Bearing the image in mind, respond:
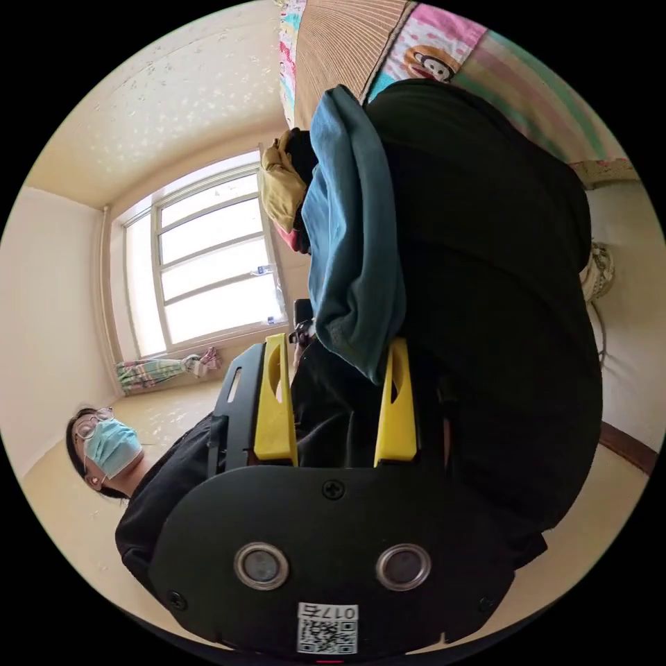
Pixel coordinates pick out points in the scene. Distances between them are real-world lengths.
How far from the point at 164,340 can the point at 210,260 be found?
1066mm

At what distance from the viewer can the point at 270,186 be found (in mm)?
493

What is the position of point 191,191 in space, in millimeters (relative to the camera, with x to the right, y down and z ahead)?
(-1650, -1709, 1462)

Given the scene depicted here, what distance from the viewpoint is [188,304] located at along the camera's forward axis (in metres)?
1.713

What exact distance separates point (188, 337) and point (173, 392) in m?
0.616

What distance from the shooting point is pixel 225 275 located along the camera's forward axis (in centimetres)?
171.8

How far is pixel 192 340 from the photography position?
1759mm

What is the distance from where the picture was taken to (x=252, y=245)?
170.2cm

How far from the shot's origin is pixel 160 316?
1.674 meters

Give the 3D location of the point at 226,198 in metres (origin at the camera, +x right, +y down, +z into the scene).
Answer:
(-1.171, -1.533, 1.577)

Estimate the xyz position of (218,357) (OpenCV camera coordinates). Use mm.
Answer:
(-1056, 153, 1578)

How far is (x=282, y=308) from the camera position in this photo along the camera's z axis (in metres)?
1.777

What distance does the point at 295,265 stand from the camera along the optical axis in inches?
63.60

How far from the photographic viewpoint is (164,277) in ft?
5.318

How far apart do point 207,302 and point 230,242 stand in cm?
65.7

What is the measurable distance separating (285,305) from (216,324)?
2.604 ft

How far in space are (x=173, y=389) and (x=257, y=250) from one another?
1634mm

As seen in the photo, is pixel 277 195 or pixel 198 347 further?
pixel 198 347

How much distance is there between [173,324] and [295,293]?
4.793ft

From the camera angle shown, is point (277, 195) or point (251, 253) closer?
point (277, 195)
